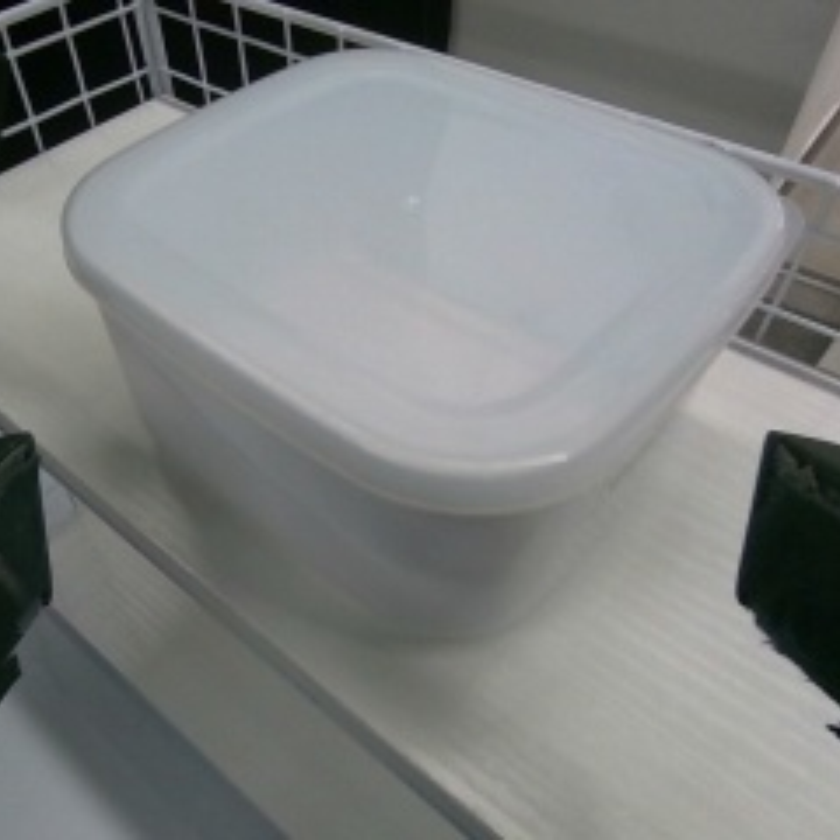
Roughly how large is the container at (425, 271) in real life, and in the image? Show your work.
True span ≈ 12.4 cm
Opposite edges: (235, 511), (523, 85)
Apparent span = √((523 - 235)² + (511 - 85)²) = 514 px
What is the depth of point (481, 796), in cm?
13.9
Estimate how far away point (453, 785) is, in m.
0.140
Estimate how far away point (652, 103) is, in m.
1.528
